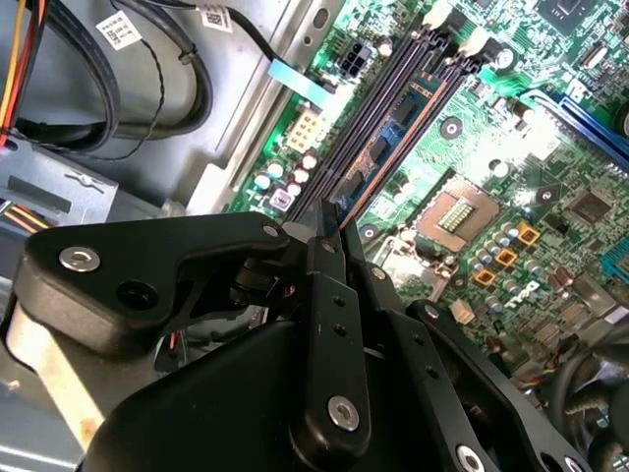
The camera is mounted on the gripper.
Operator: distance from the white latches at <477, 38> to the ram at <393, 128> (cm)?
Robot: ~5.4 cm
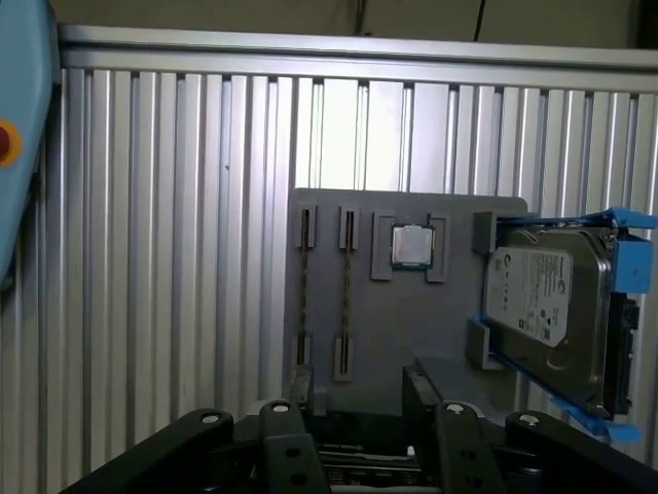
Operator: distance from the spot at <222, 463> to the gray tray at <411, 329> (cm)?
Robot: ~27.3 cm
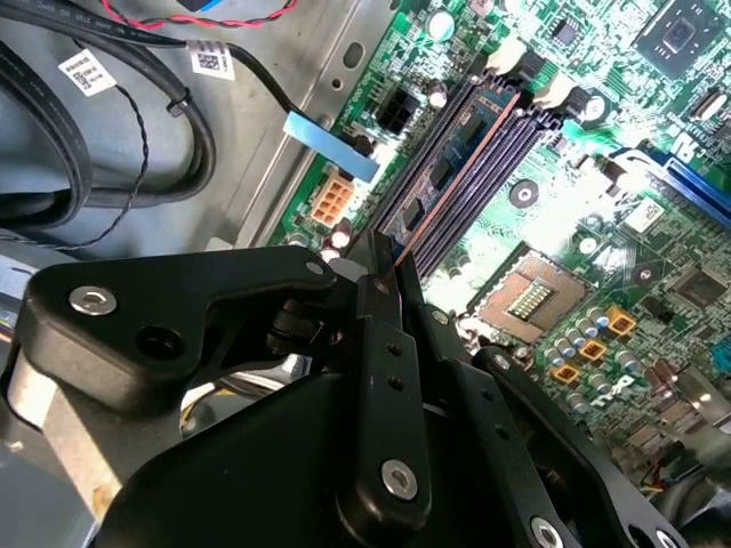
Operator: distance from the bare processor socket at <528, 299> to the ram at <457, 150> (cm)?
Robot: ~8.5 cm
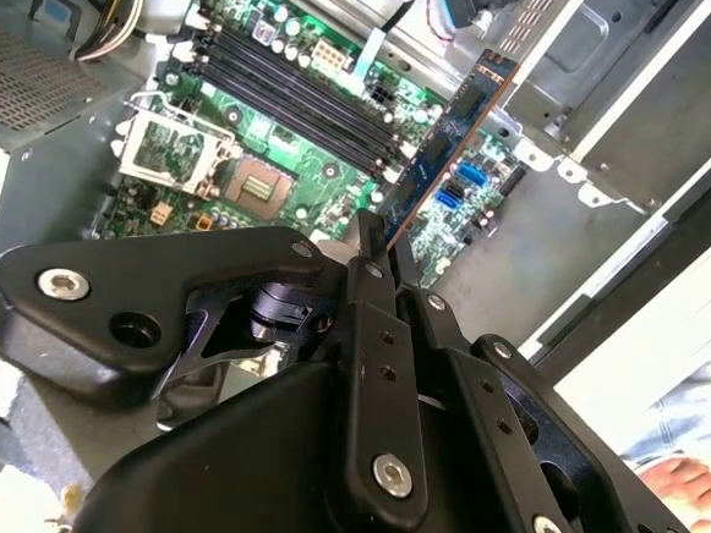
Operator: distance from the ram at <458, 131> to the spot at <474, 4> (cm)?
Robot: ~14.5 cm
